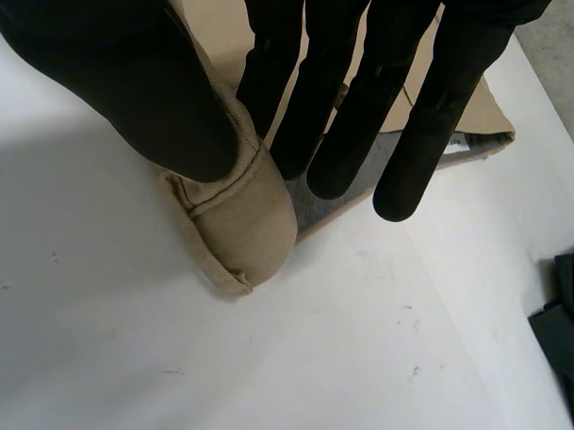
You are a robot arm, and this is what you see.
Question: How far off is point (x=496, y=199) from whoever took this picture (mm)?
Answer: 338 millimeters

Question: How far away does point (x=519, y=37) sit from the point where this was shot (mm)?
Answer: 607 millimeters

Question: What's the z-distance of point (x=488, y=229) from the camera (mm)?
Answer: 311 millimeters

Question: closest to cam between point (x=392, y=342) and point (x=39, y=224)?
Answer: point (x=39, y=224)

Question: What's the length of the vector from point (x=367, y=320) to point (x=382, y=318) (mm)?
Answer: 12 millimeters

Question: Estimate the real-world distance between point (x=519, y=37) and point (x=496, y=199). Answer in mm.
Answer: 434 millimeters

